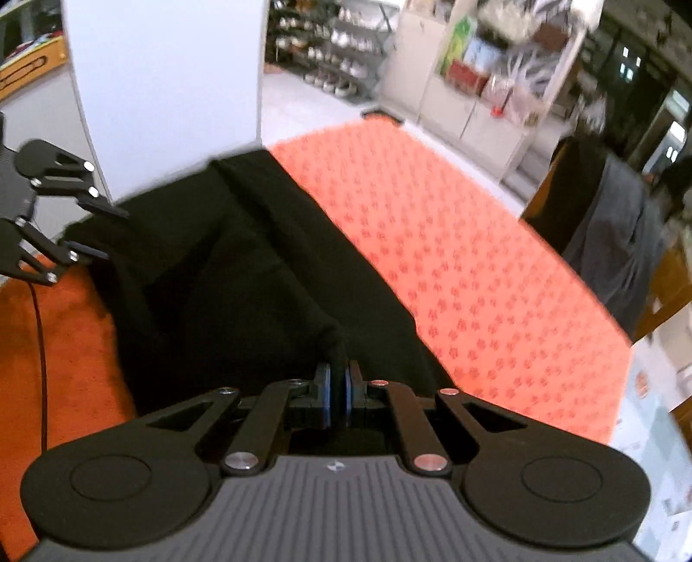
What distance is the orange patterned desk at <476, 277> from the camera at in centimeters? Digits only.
42

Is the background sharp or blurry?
somewhat blurry

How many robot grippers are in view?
There are two robot grippers, counting the one at the bottom.

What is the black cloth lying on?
an orange patterned surface

